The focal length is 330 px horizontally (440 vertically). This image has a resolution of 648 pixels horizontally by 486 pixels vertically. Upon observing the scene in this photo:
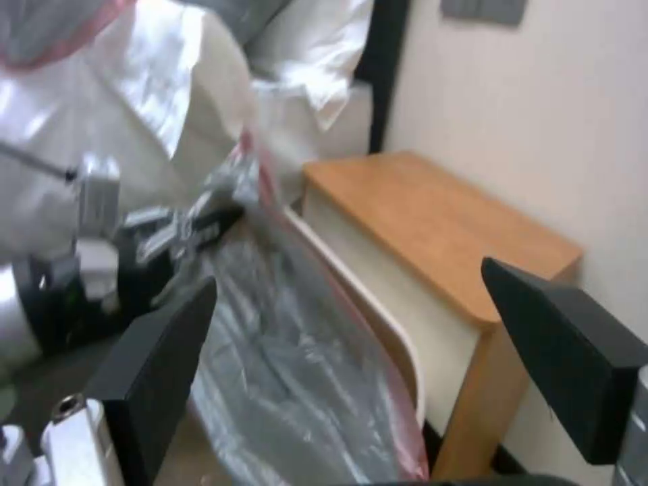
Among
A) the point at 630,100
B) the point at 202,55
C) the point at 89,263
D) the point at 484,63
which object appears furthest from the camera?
the point at 484,63

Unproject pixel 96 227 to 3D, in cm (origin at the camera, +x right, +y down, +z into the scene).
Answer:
(-18.4, -0.9, 26.1)

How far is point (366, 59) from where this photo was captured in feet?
2.513

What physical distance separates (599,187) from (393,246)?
371mm

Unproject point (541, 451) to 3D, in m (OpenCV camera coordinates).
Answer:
(0.443, 0.323, 0.666)

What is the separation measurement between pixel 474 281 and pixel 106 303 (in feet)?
1.294

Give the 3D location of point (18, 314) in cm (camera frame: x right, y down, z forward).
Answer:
(-21.9, 3.9, 23.1)

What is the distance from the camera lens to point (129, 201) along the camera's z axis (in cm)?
45.4

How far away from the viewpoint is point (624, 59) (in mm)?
489

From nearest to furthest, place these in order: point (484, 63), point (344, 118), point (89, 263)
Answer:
point (89, 263)
point (484, 63)
point (344, 118)

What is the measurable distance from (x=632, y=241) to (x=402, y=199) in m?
0.357

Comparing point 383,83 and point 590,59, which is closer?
point 590,59

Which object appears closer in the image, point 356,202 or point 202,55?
point 202,55

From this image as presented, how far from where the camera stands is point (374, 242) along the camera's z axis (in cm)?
47.2

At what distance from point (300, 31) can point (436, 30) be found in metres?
0.295

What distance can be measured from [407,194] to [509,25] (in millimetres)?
301

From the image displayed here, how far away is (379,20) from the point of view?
0.736 m

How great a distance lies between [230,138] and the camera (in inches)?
18.04

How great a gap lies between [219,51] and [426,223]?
34.5 cm

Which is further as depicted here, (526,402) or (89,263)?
(526,402)

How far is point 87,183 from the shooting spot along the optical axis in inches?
9.65

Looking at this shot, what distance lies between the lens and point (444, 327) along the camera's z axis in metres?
0.418

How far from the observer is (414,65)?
0.766m
